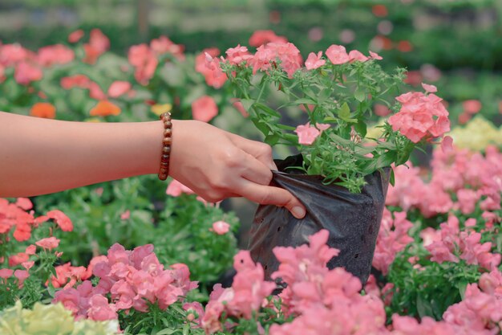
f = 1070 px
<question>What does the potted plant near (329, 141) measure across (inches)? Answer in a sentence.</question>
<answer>The span of the potted plant near (329, 141) from edge to edge is 8 inches.</answer>
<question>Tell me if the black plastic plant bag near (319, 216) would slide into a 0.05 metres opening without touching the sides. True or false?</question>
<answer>False</answer>
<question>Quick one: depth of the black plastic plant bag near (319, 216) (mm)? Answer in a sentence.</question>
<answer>In this image, the depth of the black plastic plant bag near (319, 216) is roughly 965 millimetres.</answer>
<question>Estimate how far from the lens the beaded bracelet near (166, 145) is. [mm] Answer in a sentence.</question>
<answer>From the lens, the beaded bracelet near (166, 145) is about 954 millimetres away.</answer>
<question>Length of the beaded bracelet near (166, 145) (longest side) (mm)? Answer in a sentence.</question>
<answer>The true length of the beaded bracelet near (166, 145), not its pixel size, is 59 millimetres.</answer>
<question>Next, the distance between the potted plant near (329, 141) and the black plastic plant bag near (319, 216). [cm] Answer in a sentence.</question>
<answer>A straight line from the potted plant near (329, 141) to the black plastic plant bag near (319, 216) would be 7 centimetres long.</answer>
